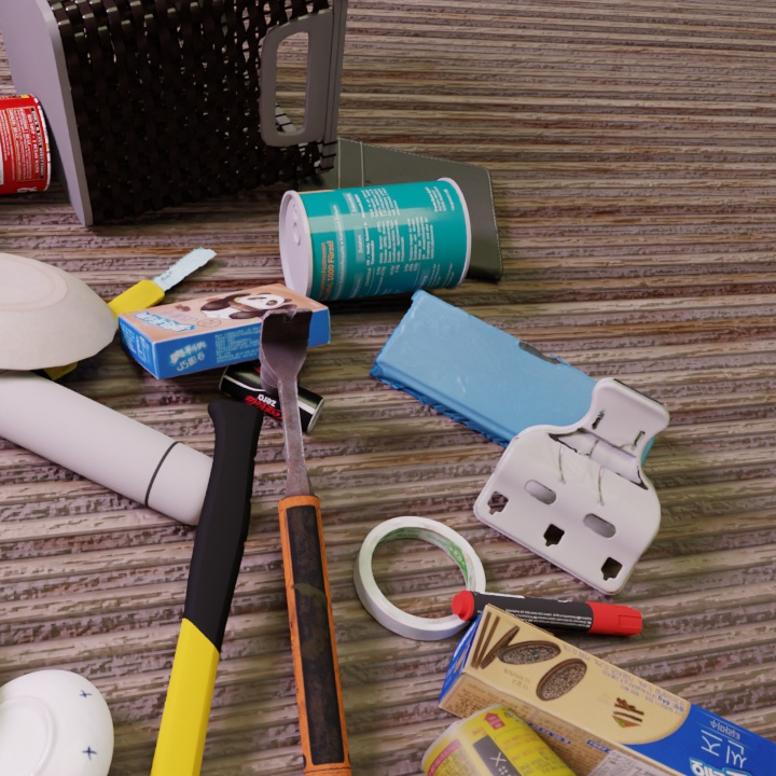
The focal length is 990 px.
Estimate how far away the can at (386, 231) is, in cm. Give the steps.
Opposite edges: (280, 248), (470, 231)
Real size ≈ 16.9 cm
Apparent size = √((470 − 280)² + (248 − 231)²) = 191 px
Depth = focal length × real size / apparent size = 990 × 16.9 / 191 = 87.6 cm
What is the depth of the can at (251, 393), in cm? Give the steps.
Opposite edges: (224, 370), (316, 417)
Real size ≈ 8.3 cm
Apparent size = √((316 − 224)² + (417 − 370)²) = 103 px
Depth = focal length × real size / apparent size = 990 × 8.3 / 103 = 79.8 cm
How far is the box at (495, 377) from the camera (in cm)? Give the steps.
Opposite edges: (394, 328), (571, 424)
Real size ≈ 17.0 cm
Apparent size = √((571 − 394)² + (424 − 328)²) = 201 px
Depth = focal length × real size / apparent size = 990 × 17.0 / 201 = 83.7 cm
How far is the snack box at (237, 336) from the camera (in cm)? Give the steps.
Opposite edges: (125, 350), (328, 308)
Real size ≈ 16.8 cm
Apparent size = √((328 − 125)² + (350 − 308)²) = 207 px
Depth = focal length × real size / apparent size = 990 × 16.8 / 207 = 80.3 cm
